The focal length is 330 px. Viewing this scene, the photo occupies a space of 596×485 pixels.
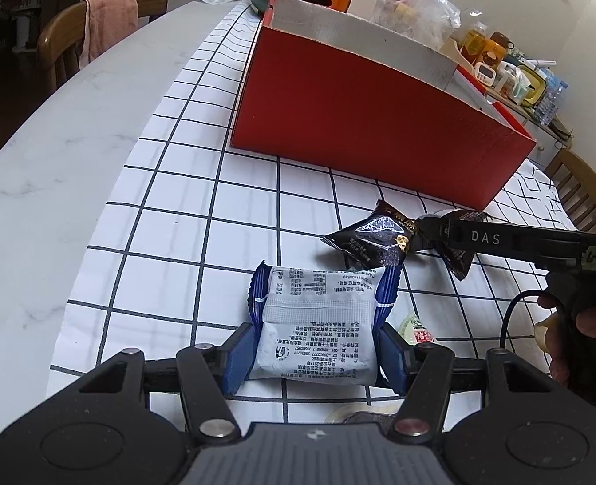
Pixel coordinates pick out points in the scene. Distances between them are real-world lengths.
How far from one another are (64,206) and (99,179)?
0.035 meters

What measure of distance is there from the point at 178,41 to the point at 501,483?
55.8cm

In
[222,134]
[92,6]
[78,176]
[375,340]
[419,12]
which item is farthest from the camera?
[419,12]

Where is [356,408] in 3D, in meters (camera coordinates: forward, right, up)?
(0.159, 0.030, -0.088)

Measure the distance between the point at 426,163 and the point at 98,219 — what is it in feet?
0.888

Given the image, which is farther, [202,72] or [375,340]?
[202,72]

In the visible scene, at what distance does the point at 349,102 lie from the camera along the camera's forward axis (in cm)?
23.6

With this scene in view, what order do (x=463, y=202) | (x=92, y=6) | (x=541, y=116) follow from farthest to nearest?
(x=541, y=116) → (x=92, y=6) → (x=463, y=202)

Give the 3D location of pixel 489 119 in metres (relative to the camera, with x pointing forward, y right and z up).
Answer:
(0.236, 0.161, 0.106)

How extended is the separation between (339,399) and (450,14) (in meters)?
0.742

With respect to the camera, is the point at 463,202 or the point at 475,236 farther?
the point at 463,202

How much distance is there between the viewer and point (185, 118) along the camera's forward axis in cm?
28.0

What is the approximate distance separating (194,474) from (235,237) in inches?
6.79

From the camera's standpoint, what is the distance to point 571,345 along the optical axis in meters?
0.151

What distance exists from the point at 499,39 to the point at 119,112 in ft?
3.668

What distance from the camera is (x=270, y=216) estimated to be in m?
0.232

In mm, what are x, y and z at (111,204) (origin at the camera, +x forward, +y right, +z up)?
(197, -125, 26)

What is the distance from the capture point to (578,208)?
0.897m

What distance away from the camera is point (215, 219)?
215mm

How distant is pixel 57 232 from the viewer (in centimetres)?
17.0

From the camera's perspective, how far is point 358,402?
16.2 centimetres

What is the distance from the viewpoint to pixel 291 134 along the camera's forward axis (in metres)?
0.262
